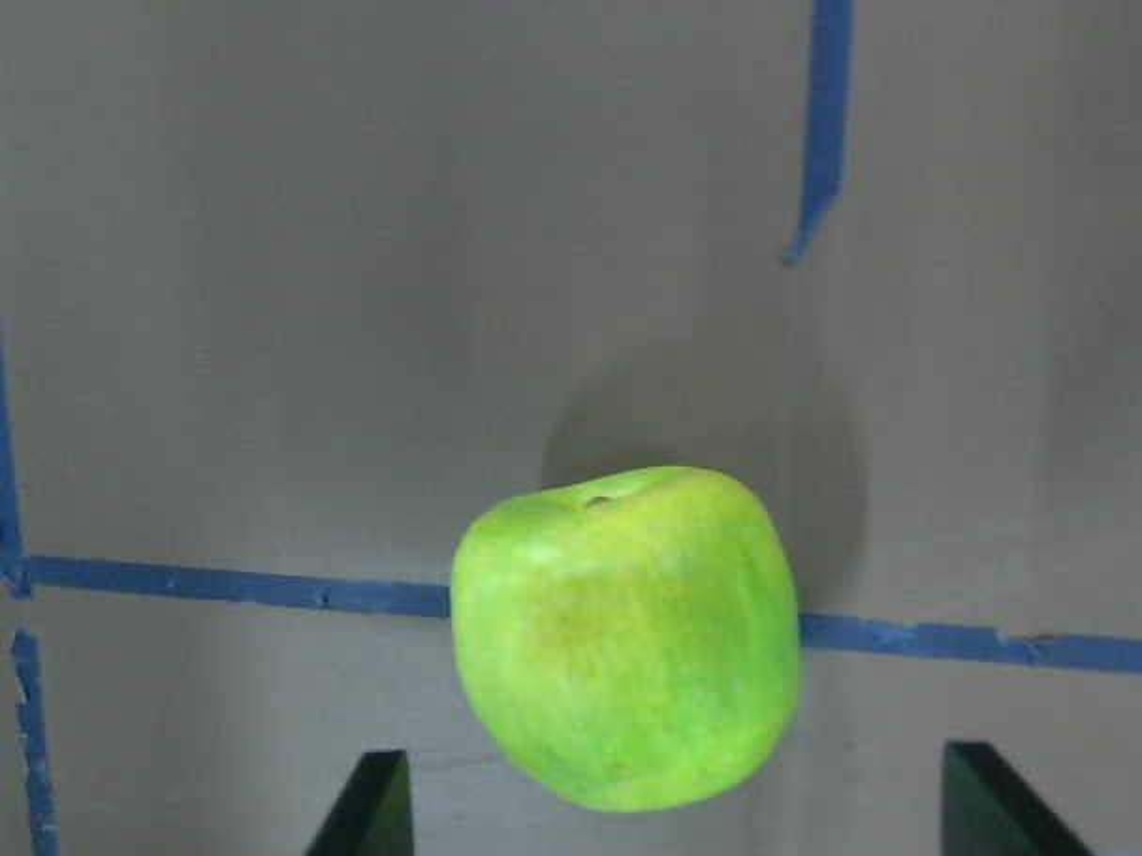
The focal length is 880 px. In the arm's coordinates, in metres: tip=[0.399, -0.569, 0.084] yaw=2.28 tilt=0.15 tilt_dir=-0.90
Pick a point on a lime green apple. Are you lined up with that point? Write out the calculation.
Lime green apple: pixel (623, 636)
Spot straight below the gripper: (680, 706)
Gap right in the image ≈ -0.012 m
Gap up in the image ≈ 0.015 m
Image right, in the arm's axes = (cos(yaw), sin(yaw)) = (cos(2.28), sin(2.28)) = (-0.651, 0.759)
Image up, in the arm's axes = (-sin(yaw), cos(yaw)) = (-0.759, -0.651)
Move = gap right × image right + gap up × image up = -0.012 × (-0.651, 0.759) + 0.015 × (-0.759, -0.651) = (-0.004, -0.019) m
Target = tip + move = (0.399, -0.569) + (-0.004, -0.019) = (0.395, -0.588) m
Length of the move = √((-0.004)² + (-0.019)²) = 0.019 m
Lined up (within 0.02 m)? 0.019 < 0.02, so yes
